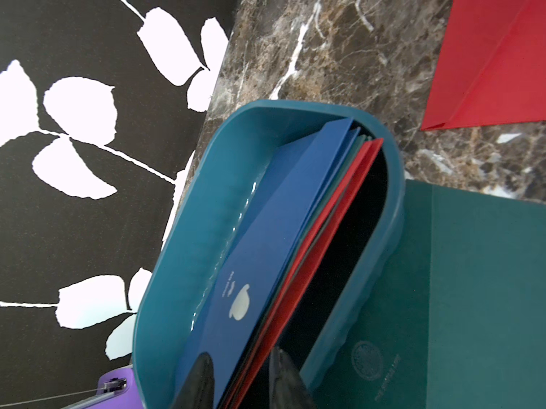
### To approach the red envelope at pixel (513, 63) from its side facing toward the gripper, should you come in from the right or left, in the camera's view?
left

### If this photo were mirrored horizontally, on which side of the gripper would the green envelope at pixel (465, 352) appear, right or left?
left

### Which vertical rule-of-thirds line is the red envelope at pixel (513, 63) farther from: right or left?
left

